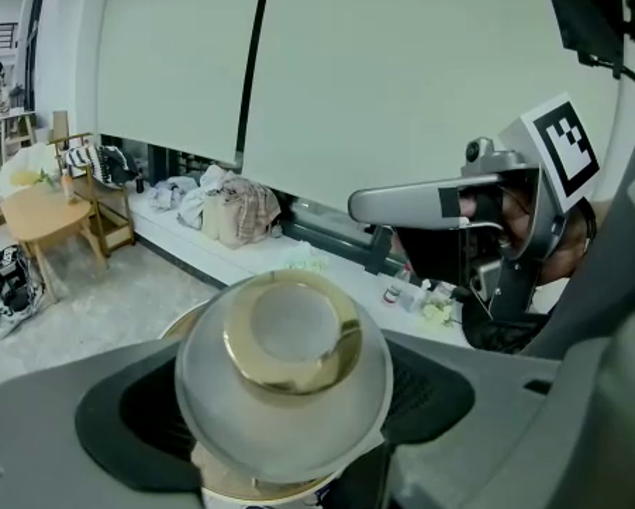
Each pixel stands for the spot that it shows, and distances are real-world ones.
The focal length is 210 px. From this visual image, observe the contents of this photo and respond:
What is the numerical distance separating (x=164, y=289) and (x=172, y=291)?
55mm

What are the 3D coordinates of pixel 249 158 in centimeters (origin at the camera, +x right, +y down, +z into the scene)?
(-34.0, -49.2, 98.4)

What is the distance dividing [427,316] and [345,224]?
654mm

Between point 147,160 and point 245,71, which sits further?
point 147,160

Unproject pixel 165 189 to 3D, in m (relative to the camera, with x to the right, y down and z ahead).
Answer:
(-0.986, -0.411, 1.133)

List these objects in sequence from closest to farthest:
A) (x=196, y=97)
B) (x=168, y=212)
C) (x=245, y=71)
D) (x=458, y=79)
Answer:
(x=458, y=79) < (x=245, y=71) < (x=196, y=97) < (x=168, y=212)

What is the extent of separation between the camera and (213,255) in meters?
1.11

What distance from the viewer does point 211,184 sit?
929mm

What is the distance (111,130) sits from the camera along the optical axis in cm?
111.6

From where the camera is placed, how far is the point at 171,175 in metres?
1.40

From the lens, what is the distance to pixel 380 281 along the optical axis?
1123 millimetres

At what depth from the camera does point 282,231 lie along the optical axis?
4.031ft

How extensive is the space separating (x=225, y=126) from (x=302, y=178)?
1.638 ft

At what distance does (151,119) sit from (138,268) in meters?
1.04

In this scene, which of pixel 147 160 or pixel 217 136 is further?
pixel 147 160

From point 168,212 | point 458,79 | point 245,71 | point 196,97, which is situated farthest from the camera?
point 168,212

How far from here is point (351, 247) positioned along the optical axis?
1.24 metres

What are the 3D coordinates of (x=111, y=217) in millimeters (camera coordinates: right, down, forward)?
(-1708, -269, 1281)

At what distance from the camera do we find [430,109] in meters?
0.70

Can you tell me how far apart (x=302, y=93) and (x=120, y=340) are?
1483 millimetres

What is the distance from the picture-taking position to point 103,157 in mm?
807

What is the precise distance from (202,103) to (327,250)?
1094 millimetres

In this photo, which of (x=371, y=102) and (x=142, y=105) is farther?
(x=142, y=105)
